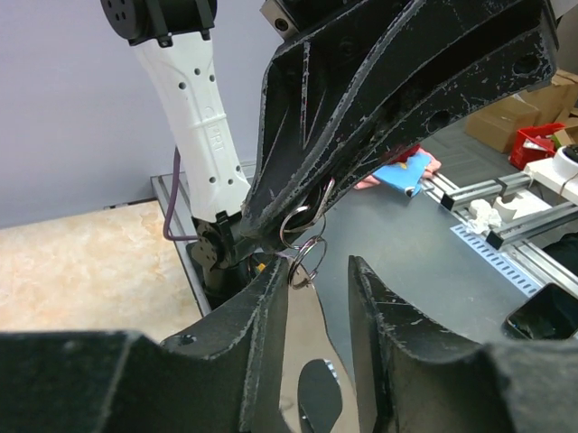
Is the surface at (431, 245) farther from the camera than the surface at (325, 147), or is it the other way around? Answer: The surface at (431, 245)
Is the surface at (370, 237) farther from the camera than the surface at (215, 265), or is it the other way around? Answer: The surface at (370, 237)
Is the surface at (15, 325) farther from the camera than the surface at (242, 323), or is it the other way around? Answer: The surface at (15, 325)
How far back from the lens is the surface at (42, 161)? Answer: 0.659 m
